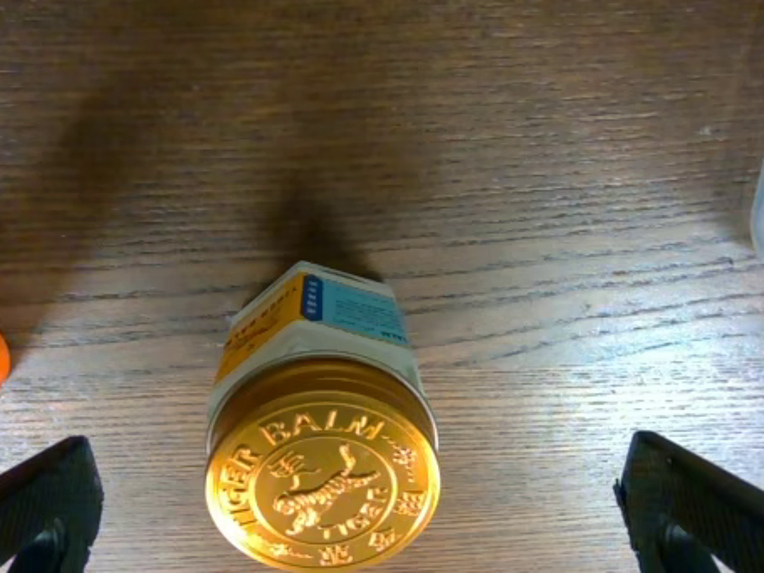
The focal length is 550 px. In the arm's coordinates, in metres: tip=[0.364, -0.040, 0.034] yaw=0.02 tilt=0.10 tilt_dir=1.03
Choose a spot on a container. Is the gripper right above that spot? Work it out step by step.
Container: at (321, 486)
Going straight down, the gripper lands at: (360, 464)
Error right in the picture ~ -0.007 m
Error up in the picture ~ 0.002 m
Picture right, in the arm's axes = (cos(yaw), sin(yaw)) = (cos(0.02), sin(0.02)) = (1.000, 0.020)
Picture up, in the arm's axes = (-sin(yaw), cos(yaw)) = (-0.020, 1.000)
Move = error right * picture right + error up * picture up = -0.007 * (1.000, 0.020) + 0.002 * (-0.020, 1.000) = (-0.007, 0.002) m
Target = tip + move = (0.364, -0.040) + (-0.007, 0.002) = (0.357, -0.038) m
Length of the move = sqrt((-0.007)**2 + 0.002**2) = 0.007 m
Lined up (within 0.02 m)? 0.007 < 0.02, so yes
